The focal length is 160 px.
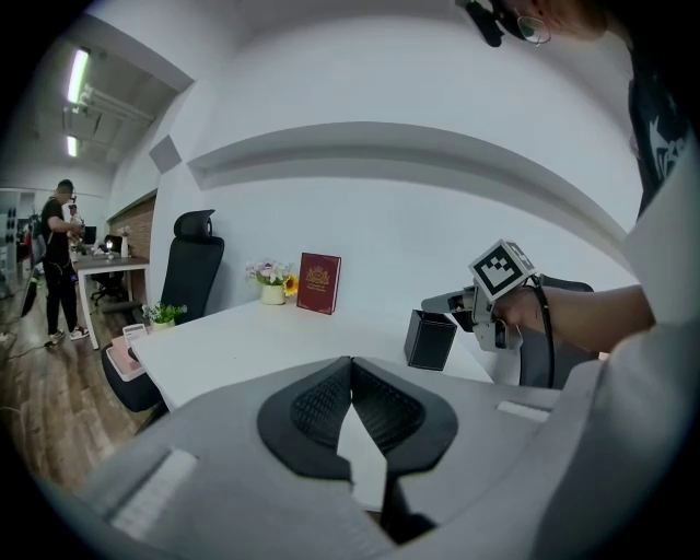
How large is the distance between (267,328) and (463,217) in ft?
2.687

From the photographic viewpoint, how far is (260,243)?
0.749 m

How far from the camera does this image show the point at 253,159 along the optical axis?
0.716m

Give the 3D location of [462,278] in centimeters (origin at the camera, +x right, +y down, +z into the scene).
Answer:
(45.8, 0.0, 60.1)

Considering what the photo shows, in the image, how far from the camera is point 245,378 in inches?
9.24

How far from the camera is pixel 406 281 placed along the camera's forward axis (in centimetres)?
64.4

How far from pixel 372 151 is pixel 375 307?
68.5cm

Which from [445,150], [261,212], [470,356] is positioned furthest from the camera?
[261,212]

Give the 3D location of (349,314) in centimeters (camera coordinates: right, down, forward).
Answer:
(-0.3, 14.2, 63.7)

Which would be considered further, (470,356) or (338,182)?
(338,182)

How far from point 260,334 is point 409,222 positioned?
0.646 metres

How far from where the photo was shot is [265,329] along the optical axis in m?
0.423

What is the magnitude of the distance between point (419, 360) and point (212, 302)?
113.4 cm

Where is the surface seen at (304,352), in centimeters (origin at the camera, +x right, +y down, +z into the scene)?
(-10.5, 17.2, 35.4)

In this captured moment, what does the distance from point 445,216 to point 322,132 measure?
608mm

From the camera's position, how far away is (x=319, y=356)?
34.9 centimetres

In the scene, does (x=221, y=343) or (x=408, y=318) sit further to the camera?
(x=408, y=318)

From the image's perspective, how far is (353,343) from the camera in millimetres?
423

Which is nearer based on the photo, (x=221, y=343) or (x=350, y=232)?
(x=221, y=343)

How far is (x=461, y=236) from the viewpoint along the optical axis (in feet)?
1.931

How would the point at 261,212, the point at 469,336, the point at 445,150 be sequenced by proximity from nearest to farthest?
1. the point at 445,150
2. the point at 469,336
3. the point at 261,212

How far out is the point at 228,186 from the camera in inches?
30.15

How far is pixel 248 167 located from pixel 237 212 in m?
0.263
